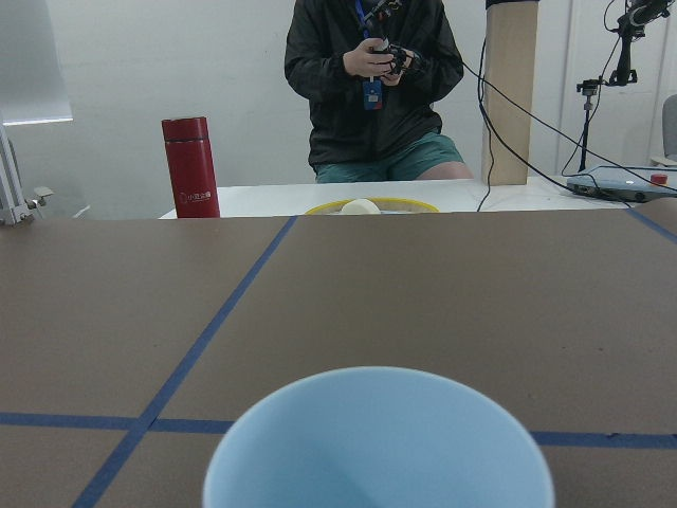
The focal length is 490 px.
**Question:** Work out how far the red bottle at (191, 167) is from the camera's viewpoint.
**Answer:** 71.3 cm.

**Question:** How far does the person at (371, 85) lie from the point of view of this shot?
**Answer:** 146.3 cm.

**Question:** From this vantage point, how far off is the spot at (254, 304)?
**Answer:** 39.8 cm.

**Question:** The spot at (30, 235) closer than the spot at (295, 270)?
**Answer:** No.

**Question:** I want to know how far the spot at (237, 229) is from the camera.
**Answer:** 59.6 cm.

